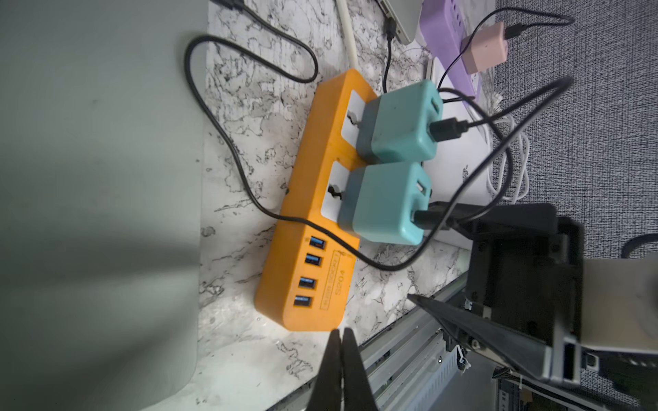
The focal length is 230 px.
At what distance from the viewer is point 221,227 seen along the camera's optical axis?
12.3 centimetres

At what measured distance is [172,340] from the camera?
10.0 cm

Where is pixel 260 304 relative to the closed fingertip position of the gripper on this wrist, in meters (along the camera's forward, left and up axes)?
(0.036, 0.043, -0.001)

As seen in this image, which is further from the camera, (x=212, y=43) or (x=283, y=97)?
(x=283, y=97)

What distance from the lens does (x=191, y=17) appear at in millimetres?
102

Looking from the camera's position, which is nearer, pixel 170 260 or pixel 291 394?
pixel 170 260

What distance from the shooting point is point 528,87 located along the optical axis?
59.0 centimetres

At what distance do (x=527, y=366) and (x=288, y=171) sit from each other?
178mm

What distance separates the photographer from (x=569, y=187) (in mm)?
546

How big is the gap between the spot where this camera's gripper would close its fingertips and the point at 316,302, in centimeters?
3.9

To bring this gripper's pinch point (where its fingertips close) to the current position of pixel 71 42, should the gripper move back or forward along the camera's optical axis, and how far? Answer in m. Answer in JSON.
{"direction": "back", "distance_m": 0.018}

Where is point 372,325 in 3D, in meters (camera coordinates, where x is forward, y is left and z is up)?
(0.223, -0.036, -0.105)

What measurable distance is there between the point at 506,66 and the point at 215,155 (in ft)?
2.61

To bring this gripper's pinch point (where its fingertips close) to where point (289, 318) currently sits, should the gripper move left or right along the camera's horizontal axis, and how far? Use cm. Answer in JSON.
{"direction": "left", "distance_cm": 2.4}

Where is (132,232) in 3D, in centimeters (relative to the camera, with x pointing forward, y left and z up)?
(8.9, 7.9, -0.8)

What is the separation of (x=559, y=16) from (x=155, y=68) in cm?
84.5

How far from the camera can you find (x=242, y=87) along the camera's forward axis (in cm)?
13.0

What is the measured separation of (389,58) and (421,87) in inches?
4.59

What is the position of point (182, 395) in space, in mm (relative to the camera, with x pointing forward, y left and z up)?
(112, 75, -86)

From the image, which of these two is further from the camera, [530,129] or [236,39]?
[530,129]

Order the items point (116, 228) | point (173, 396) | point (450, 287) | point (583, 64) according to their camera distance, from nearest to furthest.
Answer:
1. point (116, 228)
2. point (173, 396)
3. point (450, 287)
4. point (583, 64)

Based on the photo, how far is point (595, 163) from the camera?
51.7 cm

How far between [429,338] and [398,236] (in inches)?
10.55

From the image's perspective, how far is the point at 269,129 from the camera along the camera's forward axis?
142 millimetres

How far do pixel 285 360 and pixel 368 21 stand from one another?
0.27 metres

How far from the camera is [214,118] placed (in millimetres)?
117

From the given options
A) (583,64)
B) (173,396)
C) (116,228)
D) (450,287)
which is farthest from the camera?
(583,64)
